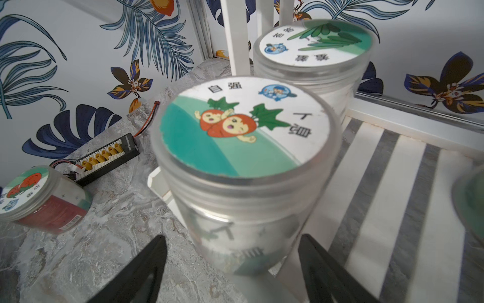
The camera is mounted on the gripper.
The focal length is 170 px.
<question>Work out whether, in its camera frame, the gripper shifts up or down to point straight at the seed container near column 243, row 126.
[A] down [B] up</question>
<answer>B</answer>
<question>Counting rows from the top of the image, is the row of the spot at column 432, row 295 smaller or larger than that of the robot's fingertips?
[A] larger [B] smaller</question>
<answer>A</answer>
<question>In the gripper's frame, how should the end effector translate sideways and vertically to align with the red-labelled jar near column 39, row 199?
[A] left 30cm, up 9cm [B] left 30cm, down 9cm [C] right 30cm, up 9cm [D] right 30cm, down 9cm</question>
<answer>B</answer>
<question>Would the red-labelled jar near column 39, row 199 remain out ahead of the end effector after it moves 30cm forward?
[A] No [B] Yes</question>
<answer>A</answer>
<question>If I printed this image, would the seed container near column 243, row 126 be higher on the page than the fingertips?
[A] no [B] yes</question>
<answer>B</answer>
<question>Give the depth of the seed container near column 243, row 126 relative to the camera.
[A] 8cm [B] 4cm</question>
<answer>A</answer>
